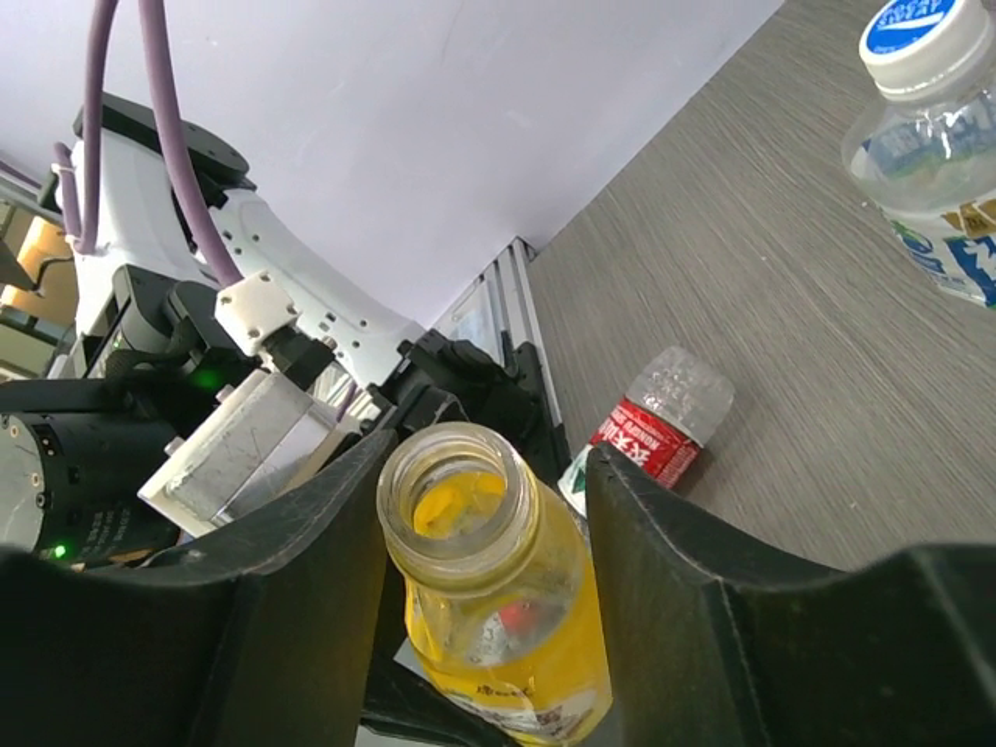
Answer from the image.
| forward reach from fingertips to the red label @ (655, 444) | 133 millimeters. |
| fingertip plane to the blue-label Pocari Sweat bottle @ (922, 147) | 101 millimeters. |
| side shift to align with the blue-label Pocari Sweat bottle @ (922, 147) | Right: 139 millimeters. |
| fingertip distance (the yellow bottle @ (489, 551)) | 28 millimeters. |
| the red label @ (655, 444) lateral offset from the jaws | Right: 101 millimeters. |
